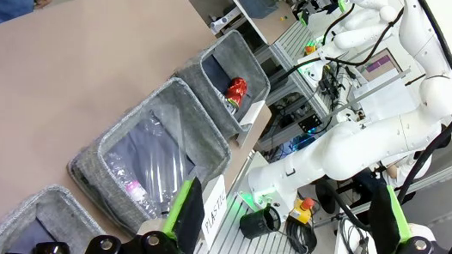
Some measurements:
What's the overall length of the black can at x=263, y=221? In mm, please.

125 mm

